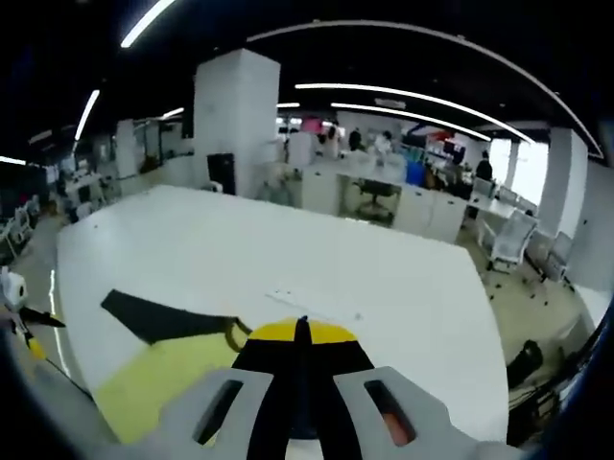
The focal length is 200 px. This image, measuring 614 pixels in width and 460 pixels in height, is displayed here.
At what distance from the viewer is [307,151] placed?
235.5 cm

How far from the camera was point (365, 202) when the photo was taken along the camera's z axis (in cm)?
325.7

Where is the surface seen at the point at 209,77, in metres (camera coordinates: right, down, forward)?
(-1.484, -2.442, 2.283)

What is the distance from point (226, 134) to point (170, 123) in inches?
214.07

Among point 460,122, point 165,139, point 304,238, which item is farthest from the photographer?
point 165,139

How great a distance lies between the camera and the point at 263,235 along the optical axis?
841mm

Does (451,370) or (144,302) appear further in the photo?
(144,302)

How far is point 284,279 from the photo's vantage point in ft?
1.967

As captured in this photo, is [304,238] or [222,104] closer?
[304,238]

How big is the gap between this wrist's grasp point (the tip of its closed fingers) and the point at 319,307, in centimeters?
40.7

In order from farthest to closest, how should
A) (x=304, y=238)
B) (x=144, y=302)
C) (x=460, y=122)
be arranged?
(x=460, y=122), (x=304, y=238), (x=144, y=302)

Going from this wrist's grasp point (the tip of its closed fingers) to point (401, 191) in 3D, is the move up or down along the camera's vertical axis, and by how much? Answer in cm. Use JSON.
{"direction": "up", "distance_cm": 49.2}

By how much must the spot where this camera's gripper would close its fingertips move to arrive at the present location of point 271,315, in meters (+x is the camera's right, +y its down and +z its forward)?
(-0.092, 0.156, 0.344)

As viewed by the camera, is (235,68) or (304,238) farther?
(235,68)

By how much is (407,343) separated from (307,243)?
0.518 m

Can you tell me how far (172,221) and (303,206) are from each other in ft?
5.974

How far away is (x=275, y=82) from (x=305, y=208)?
2.361 metres

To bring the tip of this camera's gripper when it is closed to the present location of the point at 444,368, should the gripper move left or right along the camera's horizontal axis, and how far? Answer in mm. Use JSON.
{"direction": "right", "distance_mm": 316}

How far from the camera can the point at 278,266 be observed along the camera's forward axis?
0.653 metres

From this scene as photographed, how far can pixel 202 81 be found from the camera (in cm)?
235.8

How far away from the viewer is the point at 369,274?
63.2 cm

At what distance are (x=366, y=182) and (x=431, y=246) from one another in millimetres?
2431

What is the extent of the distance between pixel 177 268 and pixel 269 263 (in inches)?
12.88

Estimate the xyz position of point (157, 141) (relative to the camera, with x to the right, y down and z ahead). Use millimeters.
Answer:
(-5255, -3244, 5445)

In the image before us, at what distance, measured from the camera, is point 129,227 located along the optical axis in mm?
823

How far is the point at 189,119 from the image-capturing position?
2.724 meters

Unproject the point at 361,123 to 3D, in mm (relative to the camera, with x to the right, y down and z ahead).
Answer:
(2274, -4250, 6991)
